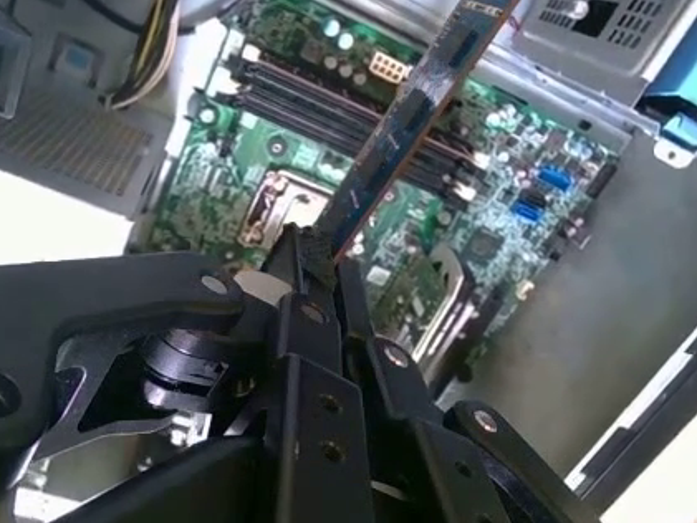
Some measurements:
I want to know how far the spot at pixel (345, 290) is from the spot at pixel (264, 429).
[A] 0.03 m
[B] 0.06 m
[B] 0.06 m

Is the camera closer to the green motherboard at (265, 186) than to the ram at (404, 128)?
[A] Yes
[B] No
[B] No

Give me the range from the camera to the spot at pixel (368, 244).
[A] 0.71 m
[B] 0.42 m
[B] 0.42 m

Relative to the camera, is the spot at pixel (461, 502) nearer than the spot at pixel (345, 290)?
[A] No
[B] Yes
[B] Yes

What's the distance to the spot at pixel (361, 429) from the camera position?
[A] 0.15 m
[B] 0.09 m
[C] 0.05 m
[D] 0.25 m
[B] 0.09 m

